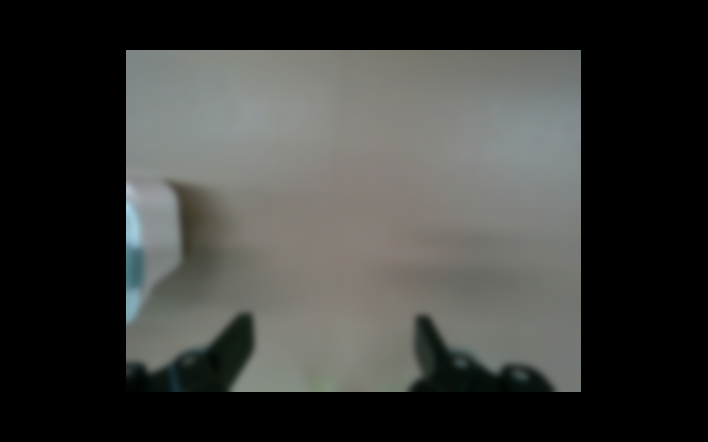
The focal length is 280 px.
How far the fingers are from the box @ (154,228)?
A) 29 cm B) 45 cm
B)
